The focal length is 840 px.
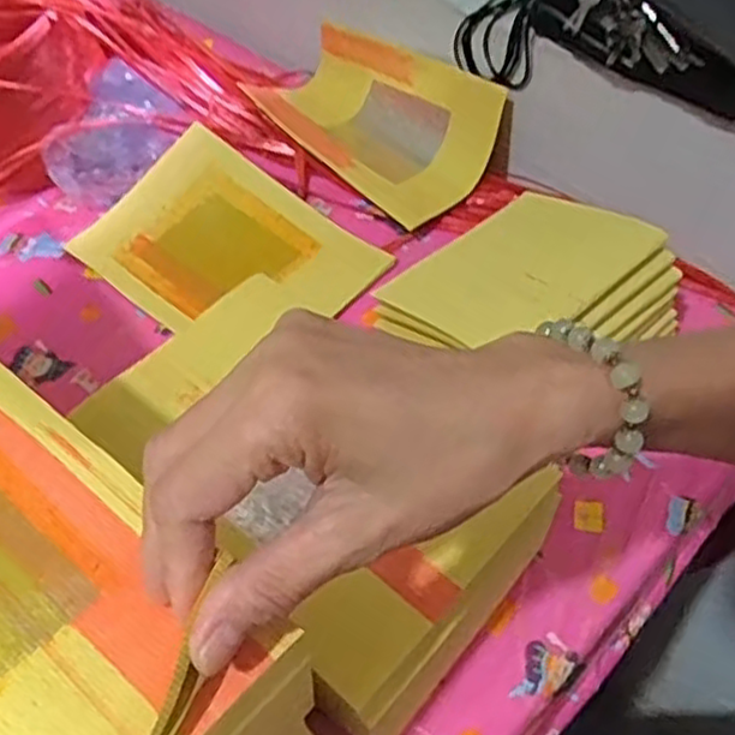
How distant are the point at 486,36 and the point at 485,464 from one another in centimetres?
52.6

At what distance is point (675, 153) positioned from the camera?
62.1cm

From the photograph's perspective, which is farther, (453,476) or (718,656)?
(718,656)

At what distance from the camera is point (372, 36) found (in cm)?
78.7

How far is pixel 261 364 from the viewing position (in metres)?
0.23

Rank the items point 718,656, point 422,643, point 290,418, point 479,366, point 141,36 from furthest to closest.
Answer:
1. point 718,656
2. point 141,36
3. point 422,643
4. point 479,366
5. point 290,418

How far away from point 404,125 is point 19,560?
0.55 meters

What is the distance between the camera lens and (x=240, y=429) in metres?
0.22

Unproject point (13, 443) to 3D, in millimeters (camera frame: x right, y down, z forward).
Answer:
(-132, 28, 309)

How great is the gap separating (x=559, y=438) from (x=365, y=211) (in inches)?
19.04

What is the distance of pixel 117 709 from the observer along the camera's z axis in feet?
0.80

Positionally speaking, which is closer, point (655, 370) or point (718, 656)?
point (655, 370)

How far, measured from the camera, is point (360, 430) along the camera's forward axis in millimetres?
226

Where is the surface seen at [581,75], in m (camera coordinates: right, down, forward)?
(0.157, -0.215, 0.621)

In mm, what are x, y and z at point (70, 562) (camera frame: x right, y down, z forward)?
(-99, 65, 279)

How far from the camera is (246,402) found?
226mm

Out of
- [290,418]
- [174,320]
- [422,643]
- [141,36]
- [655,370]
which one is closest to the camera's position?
[290,418]

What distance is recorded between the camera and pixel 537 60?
64.9 centimetres

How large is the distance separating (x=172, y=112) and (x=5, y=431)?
51.0 cm

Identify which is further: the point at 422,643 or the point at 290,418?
the point at 422,643

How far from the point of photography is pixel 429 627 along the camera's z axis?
1.292 ft

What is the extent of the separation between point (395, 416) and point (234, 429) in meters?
0.04

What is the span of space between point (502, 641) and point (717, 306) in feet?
0.99
